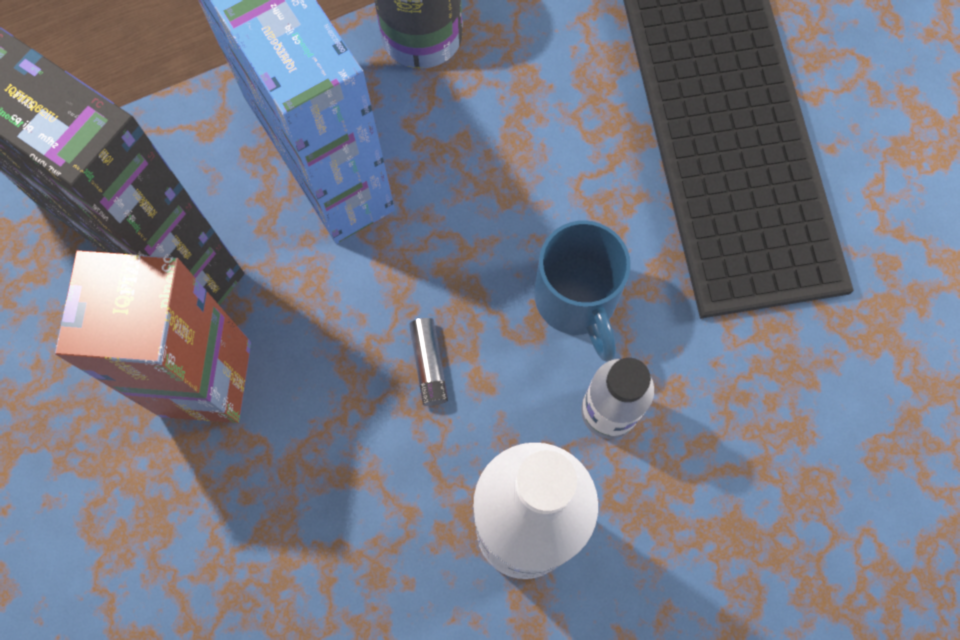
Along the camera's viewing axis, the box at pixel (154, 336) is 0.607 metres out.
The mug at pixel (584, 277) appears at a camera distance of 0.829 metres.
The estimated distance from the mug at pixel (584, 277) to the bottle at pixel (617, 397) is 0.166 metres.
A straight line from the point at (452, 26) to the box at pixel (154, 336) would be 0.401 metres long.
